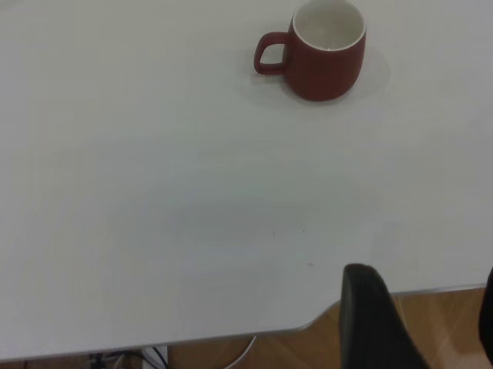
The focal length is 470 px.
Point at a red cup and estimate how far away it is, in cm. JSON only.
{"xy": [328, 53], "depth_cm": 48.6}
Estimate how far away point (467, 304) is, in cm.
142.7
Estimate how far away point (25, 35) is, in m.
0.595
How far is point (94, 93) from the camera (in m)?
0.557
